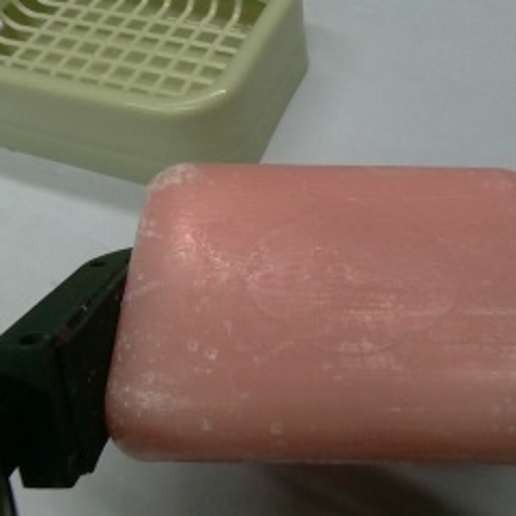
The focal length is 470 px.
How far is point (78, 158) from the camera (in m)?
0.15
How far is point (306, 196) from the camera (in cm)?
8.1
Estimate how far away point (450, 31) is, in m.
0.19
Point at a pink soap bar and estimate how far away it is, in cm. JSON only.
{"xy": [351, 327], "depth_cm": 6.9}
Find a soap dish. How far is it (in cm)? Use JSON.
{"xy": [89, 63], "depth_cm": 16.2}
